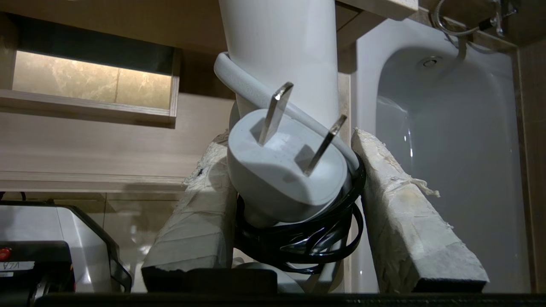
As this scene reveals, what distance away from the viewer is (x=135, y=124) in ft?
2.628

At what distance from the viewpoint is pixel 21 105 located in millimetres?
646

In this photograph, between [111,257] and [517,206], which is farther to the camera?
[517,206]

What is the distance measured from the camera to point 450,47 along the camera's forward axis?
0.907 meters

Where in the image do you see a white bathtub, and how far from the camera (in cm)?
[439,149], 115.1 cm

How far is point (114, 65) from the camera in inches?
31.51

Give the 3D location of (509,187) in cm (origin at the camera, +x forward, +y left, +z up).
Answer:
(94.2, -81.3, -11.4)

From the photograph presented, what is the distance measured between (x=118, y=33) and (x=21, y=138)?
368mm

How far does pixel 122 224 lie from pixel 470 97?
53.84 inches

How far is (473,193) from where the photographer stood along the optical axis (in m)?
1.030

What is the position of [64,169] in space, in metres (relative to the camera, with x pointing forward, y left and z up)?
(0.725, 0.558, -0.040)

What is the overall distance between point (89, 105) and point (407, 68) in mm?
985

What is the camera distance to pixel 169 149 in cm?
84.1

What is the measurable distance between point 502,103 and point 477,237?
49.9 cm

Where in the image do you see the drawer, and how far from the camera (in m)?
[106, 144], 0.769 m

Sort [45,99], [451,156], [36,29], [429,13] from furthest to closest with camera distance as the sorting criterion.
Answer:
[451,156]
[429,13]
[36,29]
[45,99]

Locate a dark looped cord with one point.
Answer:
(307,242)

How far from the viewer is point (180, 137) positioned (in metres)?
0.856

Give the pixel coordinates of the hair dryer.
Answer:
(281, 46)

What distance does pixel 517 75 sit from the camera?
1023 millimetres

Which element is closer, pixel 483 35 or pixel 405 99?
pixel 483 35
